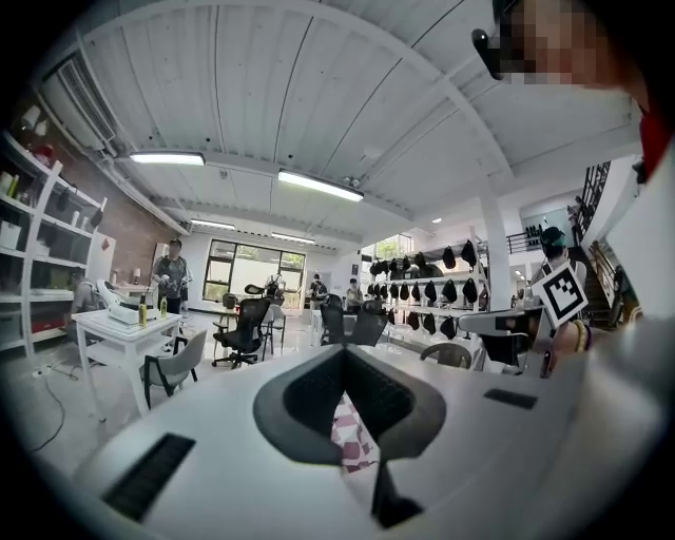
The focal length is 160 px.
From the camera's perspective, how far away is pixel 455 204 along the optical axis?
7.032ft

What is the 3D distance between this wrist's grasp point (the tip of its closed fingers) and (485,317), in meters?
0.22

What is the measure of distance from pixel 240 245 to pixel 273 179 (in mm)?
2939

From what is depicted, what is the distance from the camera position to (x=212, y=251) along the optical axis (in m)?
4.10

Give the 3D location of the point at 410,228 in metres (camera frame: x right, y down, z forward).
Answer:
(1.478, -0.851, 3.191)

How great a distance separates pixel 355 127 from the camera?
1383mm

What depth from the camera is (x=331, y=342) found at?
1910 millimetres

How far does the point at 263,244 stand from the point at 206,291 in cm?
234.3

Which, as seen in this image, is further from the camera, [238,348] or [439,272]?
[439,272]

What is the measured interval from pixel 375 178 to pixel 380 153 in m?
0.79

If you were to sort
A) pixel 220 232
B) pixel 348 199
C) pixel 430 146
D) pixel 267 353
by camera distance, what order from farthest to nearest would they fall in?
pixel 220 232
pixel 348 199
pixel 267 353
pixel 430 146

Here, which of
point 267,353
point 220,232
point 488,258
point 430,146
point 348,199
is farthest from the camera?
point 220,232

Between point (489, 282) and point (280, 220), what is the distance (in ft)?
14.05

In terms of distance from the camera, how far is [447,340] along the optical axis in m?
1.63

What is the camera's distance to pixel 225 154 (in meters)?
1.63

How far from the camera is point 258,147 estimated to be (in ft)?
5.37

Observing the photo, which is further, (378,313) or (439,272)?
(439,272)

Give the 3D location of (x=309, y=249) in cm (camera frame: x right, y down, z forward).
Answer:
(-99.5, -58.3, 487.2)

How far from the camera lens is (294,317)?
492.4 cm

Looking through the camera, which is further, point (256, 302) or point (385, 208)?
point (385, 208)

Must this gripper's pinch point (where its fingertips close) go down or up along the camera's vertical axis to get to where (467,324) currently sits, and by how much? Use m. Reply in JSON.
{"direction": "down", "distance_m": 0.035}

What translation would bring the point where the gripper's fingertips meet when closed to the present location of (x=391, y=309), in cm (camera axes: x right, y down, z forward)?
(80.3, 61.8, 235.2)

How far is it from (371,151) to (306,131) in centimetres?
79.0

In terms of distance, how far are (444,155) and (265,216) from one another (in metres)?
3.77

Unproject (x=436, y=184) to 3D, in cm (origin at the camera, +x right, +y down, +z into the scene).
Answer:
(146.8, -130.9, 209.4)

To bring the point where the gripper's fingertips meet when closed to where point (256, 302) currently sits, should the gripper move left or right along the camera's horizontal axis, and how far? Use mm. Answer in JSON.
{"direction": "left", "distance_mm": 1040}

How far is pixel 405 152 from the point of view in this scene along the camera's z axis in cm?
163.6
